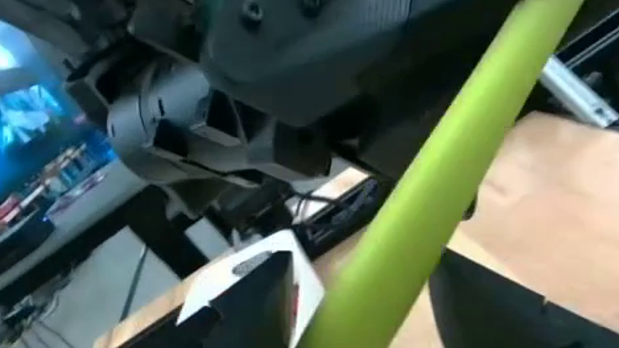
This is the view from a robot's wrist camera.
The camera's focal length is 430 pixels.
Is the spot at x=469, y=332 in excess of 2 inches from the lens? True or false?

true

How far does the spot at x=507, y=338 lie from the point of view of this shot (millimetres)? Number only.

68

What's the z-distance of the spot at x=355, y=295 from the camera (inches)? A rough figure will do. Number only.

3

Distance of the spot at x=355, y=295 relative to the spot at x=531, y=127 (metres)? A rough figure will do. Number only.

0.51

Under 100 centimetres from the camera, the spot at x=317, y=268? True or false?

true

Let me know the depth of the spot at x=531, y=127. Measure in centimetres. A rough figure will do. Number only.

51

